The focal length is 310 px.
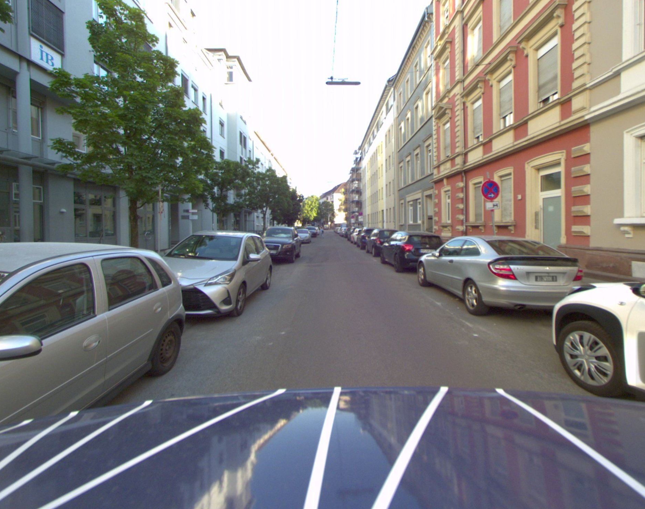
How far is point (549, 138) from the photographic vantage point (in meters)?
8.65

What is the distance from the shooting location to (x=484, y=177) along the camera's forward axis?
13023mm

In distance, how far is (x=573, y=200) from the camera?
8215mm

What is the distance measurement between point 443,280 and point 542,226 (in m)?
5.77

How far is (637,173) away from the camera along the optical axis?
645 centimetres

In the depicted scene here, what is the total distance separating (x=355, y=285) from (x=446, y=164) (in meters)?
11.1

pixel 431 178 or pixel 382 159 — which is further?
pixel 382 159

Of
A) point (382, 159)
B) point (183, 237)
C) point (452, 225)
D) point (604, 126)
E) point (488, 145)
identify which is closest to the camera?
point (604, 126)

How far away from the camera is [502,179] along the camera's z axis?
468 inches

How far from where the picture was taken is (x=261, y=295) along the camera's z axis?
27.5 ft

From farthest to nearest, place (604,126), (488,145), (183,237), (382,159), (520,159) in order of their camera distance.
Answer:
(382,159)
(183,237)
(488,145)
(520,159)
(604,126)

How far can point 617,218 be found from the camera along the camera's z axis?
6956mm

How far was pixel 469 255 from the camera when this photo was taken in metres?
6.09

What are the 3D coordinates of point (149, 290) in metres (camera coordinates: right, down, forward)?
(-1.76, 0.35, 3.38)

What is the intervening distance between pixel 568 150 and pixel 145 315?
1056cm

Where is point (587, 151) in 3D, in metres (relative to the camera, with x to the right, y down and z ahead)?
(6.83, -2.64, 7.56)

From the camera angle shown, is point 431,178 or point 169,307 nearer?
point 169,307

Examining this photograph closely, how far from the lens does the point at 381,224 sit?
3796cm

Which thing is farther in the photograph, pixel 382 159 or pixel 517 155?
pixel 382 159

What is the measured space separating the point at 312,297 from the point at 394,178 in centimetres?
2453

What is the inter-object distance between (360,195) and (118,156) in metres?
57.8

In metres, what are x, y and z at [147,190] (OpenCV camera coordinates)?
(-4.37, -1.65, 8.11)

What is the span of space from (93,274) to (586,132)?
10.6 meters
